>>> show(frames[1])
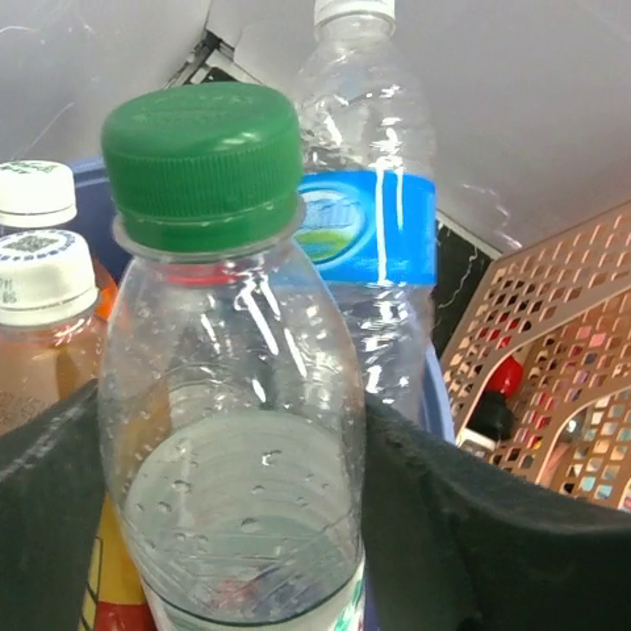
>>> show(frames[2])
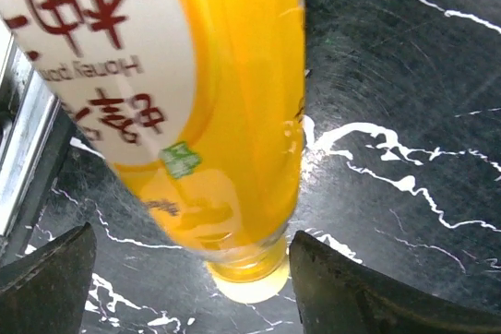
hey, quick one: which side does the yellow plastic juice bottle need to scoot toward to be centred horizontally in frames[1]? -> right
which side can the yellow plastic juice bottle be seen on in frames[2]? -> left
